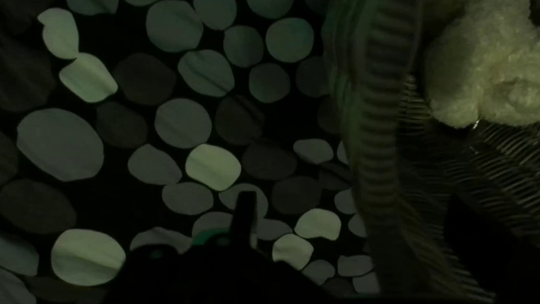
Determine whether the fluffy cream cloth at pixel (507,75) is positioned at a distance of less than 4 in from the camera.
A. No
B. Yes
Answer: A
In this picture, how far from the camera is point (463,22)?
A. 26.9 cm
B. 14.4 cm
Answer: A
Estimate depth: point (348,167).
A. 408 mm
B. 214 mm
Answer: A
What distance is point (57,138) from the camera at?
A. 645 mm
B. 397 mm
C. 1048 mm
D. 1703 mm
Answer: B
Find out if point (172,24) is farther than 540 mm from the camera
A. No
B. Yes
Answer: A
